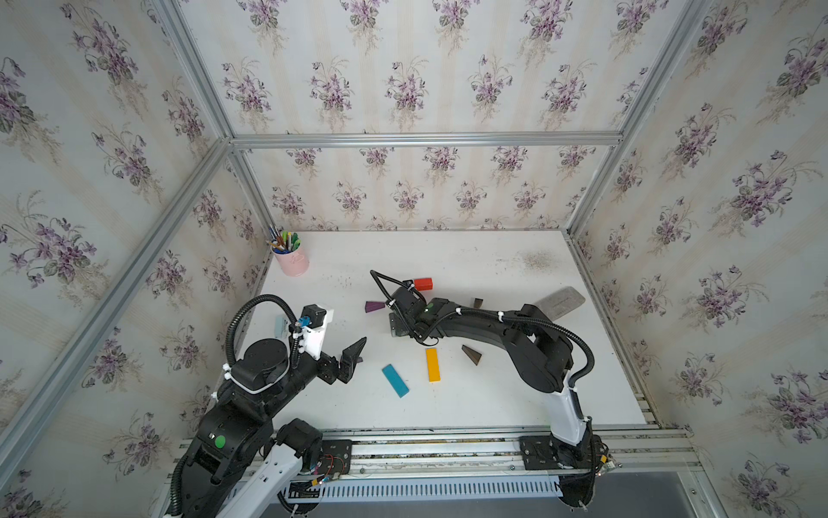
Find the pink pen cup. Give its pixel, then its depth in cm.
(296, 263), 102.8 cm
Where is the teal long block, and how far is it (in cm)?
(389, 370), 87.1 cm
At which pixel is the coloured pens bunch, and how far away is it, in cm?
(281, 242), 104.1 cm
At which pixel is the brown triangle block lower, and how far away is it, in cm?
(475, 356), 88.2 cm
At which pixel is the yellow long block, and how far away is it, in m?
(433, 366), 0.888 m
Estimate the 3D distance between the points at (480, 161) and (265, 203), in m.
0.776
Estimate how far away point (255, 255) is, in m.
1.137
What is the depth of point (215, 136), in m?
0.905
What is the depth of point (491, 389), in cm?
85.5
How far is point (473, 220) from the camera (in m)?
1.240
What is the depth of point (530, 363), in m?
0.506
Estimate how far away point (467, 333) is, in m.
0.607
